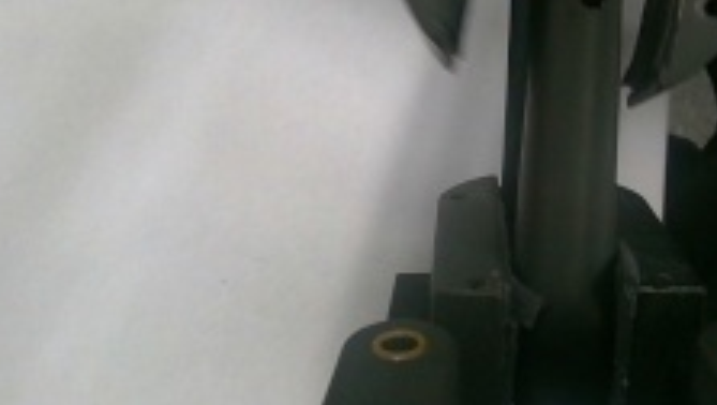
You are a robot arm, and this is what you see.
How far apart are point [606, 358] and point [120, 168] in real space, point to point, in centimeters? ~20.4 cm
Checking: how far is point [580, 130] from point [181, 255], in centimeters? ~17.7 cm
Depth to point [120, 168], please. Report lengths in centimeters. ~25.0 cm
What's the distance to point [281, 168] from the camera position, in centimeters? ~26.4 cm
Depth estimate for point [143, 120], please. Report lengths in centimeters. ~26.0 cm
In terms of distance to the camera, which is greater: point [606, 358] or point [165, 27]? point [165, 27]
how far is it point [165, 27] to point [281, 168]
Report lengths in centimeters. ~7.0 cm
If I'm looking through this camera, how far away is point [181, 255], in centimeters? ~24.2 cm
